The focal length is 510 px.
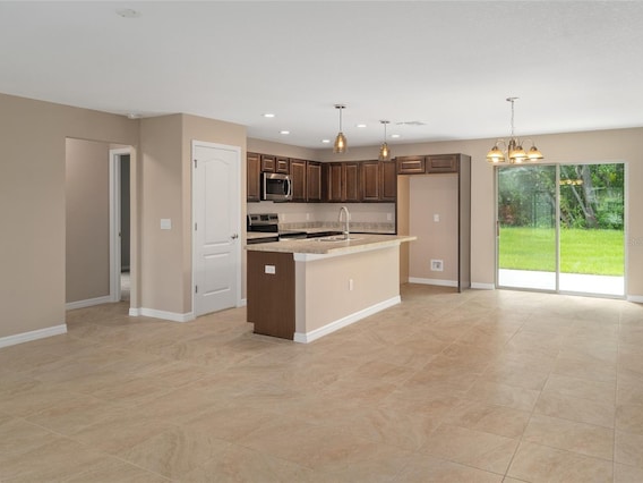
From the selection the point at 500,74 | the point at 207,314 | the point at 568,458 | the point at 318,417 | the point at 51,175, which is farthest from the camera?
the point at 207,314

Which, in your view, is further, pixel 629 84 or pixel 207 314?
pixel 207 314

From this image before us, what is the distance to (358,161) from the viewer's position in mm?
9808

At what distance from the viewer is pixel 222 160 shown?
698cm

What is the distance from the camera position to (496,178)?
28.8 ft

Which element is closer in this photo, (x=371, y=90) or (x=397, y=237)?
(x=371, y=90)

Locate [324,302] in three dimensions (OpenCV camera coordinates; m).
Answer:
(0.03, 0.68, 5.76)

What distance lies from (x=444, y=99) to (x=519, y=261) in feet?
13.6

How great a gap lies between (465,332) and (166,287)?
3.72 meters

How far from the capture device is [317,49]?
3827mm

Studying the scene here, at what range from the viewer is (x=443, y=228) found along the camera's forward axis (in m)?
9.38

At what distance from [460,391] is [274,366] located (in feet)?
5.26

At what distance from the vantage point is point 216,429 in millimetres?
3299

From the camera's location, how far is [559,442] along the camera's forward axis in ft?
10.3

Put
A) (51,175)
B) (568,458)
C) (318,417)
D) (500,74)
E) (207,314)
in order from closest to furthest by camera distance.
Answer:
(568,458) → (318,417) → (500,74) → (51,175) → (207,314)

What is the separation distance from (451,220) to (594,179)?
7.62ft

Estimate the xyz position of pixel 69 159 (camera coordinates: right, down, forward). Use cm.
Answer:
(-358, -117, 720)

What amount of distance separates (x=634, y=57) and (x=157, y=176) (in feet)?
17.2

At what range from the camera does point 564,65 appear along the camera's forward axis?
170 inches

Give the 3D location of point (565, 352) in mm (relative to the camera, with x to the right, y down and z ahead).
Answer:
(2379, 1077, 5088)

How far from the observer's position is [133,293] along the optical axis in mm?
6800

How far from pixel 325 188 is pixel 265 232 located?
2098mm

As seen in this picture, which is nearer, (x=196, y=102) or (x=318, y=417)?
(x=318, y=417)
